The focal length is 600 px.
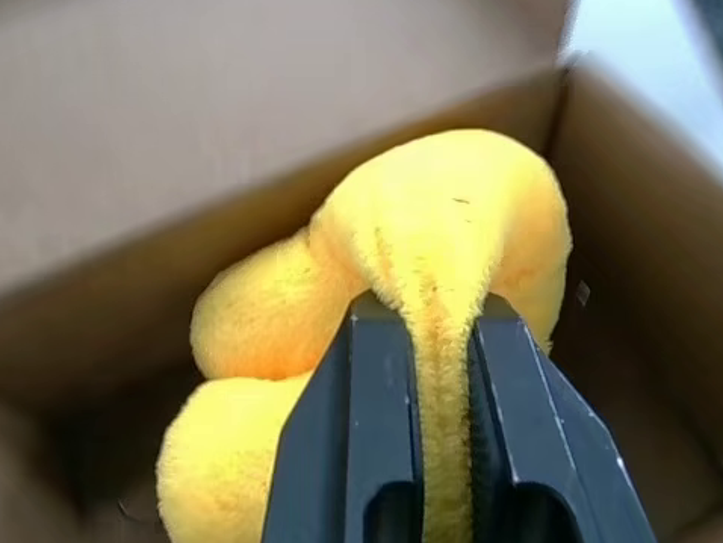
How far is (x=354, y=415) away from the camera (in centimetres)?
6.4

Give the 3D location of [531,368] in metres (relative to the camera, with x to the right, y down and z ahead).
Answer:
(0.020, 0.011, 0.068)

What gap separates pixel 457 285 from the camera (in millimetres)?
80

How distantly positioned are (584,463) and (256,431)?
52 millimetres

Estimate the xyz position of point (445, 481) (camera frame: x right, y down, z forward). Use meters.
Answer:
(0.010, 0.026, 0.072)

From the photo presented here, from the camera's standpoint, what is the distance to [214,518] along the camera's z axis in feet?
0.304

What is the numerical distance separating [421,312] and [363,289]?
0.055ft

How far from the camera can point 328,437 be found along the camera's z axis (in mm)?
64

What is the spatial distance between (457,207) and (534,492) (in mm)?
47

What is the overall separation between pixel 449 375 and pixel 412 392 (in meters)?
0.010

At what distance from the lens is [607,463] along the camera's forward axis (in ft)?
0.203

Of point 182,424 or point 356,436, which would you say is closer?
point 356,436

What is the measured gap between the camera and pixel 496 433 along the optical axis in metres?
0.062

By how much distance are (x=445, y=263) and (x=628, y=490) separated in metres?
0.036

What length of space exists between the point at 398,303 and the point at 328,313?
0.034 m

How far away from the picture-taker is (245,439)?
0.310 ft

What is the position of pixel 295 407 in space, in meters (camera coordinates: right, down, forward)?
(-0.007, 0.015, 0.067)

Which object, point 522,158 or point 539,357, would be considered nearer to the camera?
point 539,357

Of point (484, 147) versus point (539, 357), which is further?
point (484, 147)

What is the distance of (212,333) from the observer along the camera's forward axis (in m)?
0.122

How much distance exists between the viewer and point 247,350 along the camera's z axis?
0.390 feet
